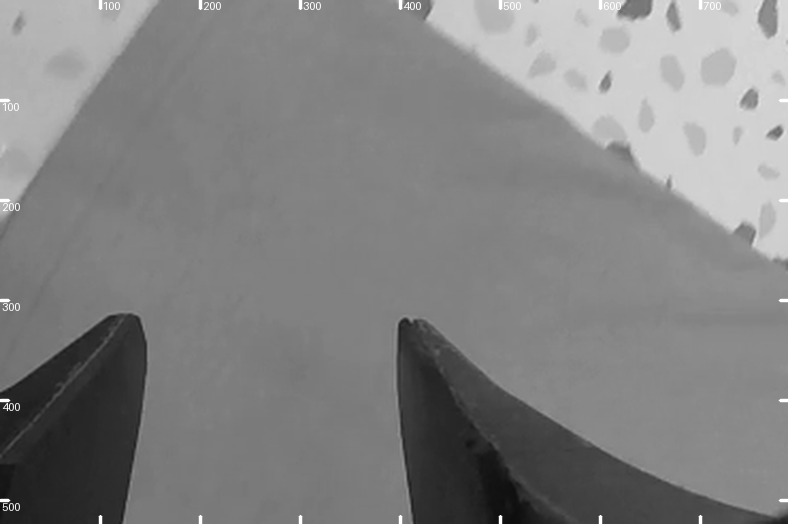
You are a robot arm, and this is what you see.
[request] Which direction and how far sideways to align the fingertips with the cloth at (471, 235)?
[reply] right: 7.1 cm
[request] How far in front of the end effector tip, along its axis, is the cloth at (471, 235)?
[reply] roughly 12.6 cm
